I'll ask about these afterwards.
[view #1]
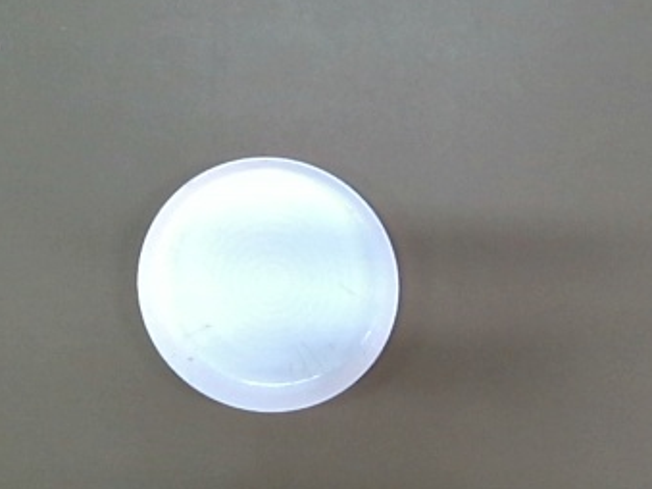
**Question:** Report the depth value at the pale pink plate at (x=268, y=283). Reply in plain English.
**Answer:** It's roughly 21 inches from the lens.

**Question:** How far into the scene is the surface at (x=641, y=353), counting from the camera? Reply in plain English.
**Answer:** 21 inches or so.

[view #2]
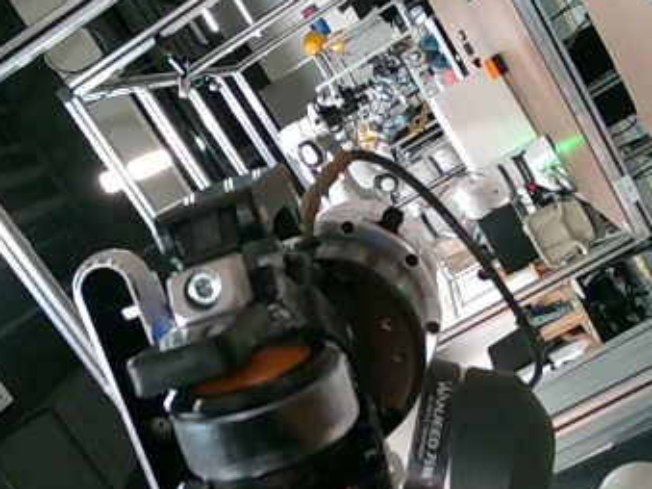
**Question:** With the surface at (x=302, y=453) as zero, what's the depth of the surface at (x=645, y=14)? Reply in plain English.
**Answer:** Around 35 inches deeper.

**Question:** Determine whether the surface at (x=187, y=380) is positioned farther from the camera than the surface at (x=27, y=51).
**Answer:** no

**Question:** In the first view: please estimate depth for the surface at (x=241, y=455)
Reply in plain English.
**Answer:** It's 22 inches away.

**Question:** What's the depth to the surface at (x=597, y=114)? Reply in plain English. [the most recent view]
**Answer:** Its depth is about 84 inches.

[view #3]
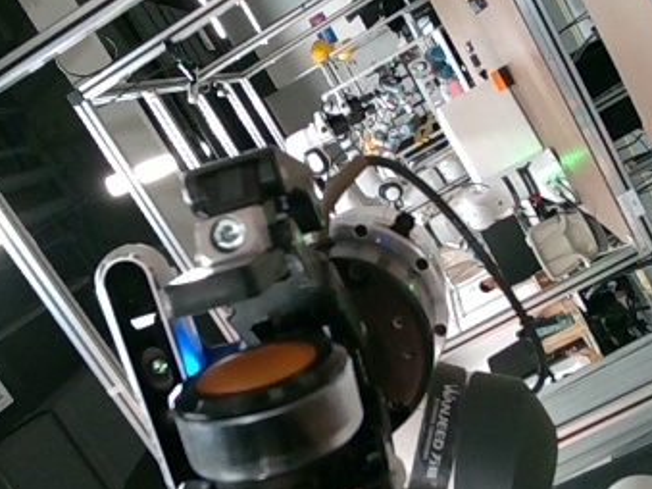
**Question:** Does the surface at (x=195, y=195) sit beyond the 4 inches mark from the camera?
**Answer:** yes

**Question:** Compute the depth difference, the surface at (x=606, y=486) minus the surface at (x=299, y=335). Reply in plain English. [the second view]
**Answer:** 29 inches.

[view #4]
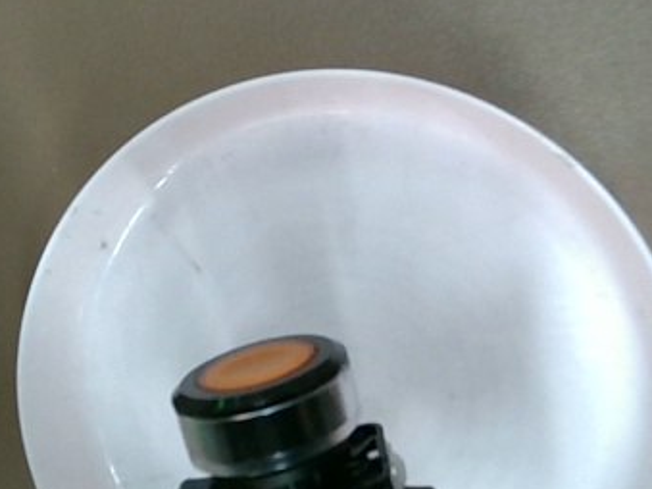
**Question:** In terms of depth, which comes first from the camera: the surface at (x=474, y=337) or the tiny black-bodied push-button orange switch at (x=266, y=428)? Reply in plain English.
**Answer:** Closer: the tiny black-bodied push-button orange switch at (x=266, y=428)

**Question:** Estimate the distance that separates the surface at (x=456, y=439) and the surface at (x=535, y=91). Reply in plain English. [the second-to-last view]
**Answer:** I'd say 92 inches.

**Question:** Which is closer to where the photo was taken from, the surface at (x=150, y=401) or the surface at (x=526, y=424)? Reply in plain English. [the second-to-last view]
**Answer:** The surface at (x=150, y=401) is closer to the camera.

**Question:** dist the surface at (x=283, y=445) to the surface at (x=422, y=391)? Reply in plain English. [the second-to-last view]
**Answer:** About 6 inches, straight-line.

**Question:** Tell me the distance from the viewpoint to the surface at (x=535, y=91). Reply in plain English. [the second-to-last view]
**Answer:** Around 98 inches.

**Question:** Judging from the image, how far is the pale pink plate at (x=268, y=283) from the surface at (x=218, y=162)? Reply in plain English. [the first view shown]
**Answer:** About 4 inches apart.

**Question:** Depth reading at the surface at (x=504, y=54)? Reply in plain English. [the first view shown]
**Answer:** Around 20 inches.

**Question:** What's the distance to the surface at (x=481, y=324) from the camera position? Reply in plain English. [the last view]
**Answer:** I'd say 8 inches.

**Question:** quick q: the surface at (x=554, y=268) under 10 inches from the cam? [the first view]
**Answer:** no

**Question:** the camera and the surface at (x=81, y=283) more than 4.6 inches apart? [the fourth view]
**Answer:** yes

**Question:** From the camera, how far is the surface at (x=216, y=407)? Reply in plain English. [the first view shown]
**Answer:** It's 22 inches away.

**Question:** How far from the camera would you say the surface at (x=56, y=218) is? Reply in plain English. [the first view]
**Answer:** The depth is 21 inches.

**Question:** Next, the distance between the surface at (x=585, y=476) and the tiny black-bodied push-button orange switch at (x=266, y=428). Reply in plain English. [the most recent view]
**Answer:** Looks like 4 inches.

